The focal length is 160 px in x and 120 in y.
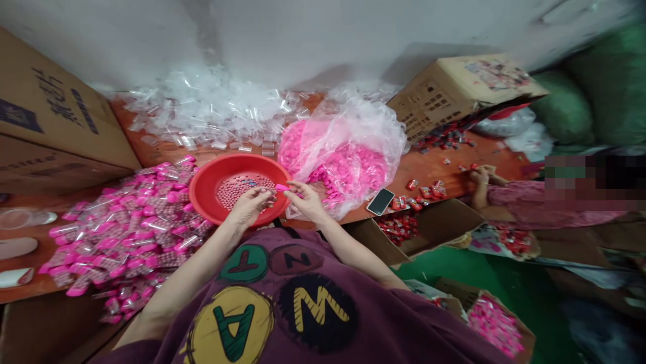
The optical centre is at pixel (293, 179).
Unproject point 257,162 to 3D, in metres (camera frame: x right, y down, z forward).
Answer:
(-0.144, -0.091, 0.636)

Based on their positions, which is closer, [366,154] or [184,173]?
[184,173]

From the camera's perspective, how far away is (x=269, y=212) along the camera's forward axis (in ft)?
1.950

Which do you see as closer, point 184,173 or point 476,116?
point 184,173

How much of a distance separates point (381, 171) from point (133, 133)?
101.4 centimetres

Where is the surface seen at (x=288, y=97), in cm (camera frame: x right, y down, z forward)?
(-2.5, -53.1, 78.3)

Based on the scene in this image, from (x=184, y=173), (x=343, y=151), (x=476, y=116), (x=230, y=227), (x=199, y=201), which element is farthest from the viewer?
(x=476, y=116)

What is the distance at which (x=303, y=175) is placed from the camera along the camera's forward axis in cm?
59.9

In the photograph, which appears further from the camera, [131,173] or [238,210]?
[131,173]

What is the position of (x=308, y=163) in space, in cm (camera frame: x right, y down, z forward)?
(5.3, -7.8, 57.7)

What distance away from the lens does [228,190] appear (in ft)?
2.044

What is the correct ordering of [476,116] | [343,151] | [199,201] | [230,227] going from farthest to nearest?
[476,116] > [343,151] > [199,201] > [230,227]

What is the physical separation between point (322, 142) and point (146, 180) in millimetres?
624

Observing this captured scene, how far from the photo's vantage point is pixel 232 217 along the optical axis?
348 mm

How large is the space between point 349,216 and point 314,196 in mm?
416

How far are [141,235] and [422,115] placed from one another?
119.5 cm

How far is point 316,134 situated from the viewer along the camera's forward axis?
0.627 m

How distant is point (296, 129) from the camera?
64.7cm

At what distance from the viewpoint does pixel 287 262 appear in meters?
0.268

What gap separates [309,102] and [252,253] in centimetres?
92.8

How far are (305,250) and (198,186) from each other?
1.370ft

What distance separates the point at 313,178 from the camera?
670 millimetres

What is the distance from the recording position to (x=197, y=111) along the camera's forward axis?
62.4 cm
